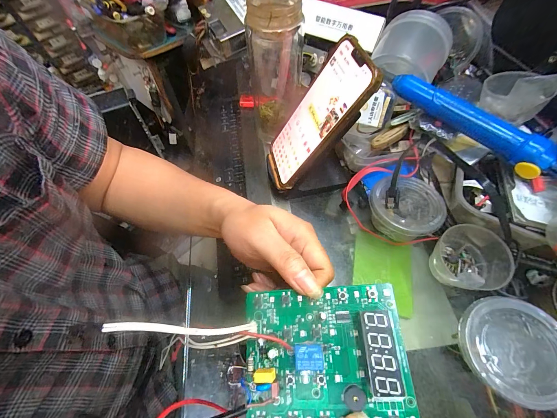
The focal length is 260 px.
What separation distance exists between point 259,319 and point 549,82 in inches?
14.50

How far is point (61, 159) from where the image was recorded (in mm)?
263

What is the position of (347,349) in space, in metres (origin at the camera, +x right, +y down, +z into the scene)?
(0.049, 0.100, 0.186)

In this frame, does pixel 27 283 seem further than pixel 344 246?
No

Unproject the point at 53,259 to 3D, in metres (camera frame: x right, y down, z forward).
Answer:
(-0.211, 0.048, 0.243)

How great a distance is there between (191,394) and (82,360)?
0.14 meters

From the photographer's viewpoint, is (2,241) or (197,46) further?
(197,46)

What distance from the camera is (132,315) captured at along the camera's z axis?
360 millimetres

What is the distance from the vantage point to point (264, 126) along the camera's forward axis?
1.242ft

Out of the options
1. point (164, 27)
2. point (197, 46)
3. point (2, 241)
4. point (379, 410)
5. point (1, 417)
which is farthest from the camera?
point (164, 27)

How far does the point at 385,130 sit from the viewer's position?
32.9 centimetres

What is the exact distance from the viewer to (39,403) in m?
0.24

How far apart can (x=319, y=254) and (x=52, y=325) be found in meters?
0.25

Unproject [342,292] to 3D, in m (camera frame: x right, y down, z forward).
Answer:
(0.049, 0.064, 0.198)

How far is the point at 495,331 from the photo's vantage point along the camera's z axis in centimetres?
22.3

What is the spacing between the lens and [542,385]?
0.659 feet

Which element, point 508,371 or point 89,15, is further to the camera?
point 89,15

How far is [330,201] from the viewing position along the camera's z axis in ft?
1.14

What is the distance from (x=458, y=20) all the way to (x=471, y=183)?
0.21 metres

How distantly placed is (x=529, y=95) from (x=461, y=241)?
0.567ft

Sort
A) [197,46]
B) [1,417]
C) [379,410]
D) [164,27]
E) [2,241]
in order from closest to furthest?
1. [379,410]
2. [2,241]
3. [1,417]
4. [197,46]
5. [164,27]

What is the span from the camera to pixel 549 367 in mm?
206

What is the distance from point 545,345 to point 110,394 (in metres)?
0.44
